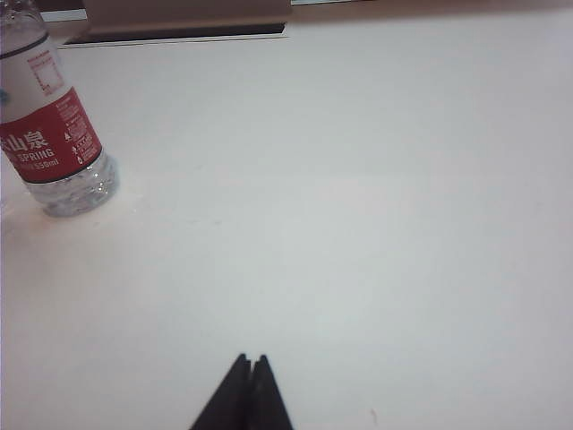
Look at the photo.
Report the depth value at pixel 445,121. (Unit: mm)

Approximately 378 millimeters

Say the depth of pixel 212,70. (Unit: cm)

Approximately 53.2 centimeters

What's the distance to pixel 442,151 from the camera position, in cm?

Approximately 34.2 centimeters

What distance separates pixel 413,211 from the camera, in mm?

Approximately 291 millimeters

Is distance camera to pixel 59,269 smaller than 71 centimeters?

Yes

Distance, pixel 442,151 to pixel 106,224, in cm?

Approximately 27.7 centimeters

